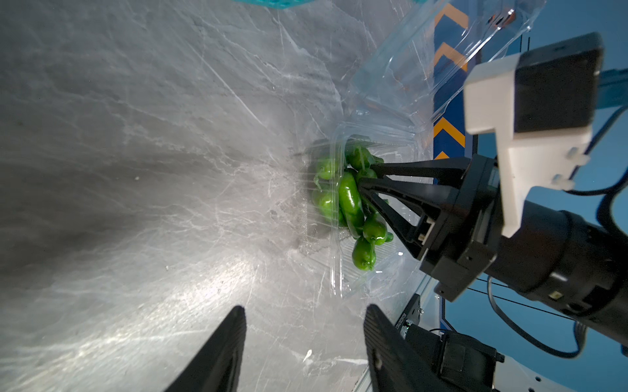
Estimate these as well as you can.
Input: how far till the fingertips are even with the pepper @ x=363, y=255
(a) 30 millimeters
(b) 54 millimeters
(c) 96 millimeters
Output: c
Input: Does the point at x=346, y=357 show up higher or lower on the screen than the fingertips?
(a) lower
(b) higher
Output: a
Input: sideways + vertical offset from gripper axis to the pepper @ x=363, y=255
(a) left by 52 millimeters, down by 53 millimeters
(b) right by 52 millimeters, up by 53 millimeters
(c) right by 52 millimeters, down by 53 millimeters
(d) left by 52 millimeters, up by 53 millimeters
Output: c
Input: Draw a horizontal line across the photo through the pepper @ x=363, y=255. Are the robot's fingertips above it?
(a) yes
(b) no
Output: b
